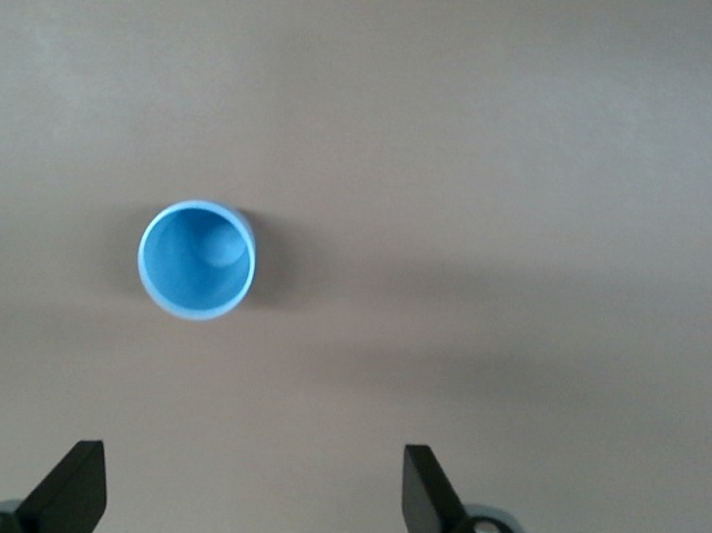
which way to nudge the arm for the light-blue cup at x=197, y=255, left or right
Tell me briefly. Going by the photo, left.
Need the vertical delta between the gripper's pointing axis and the light-blue cup at x=197, y=255 in tool coordinates. I need it in centimeters. Tell me briefly. Go 4.0 cm up.
How far forward, along the gripper's axis, is the light-blue cup at x=197, y=255 from the tips of the jaws (centimeters)? Tell me briefly. 28.7 cm in the pointing direction.
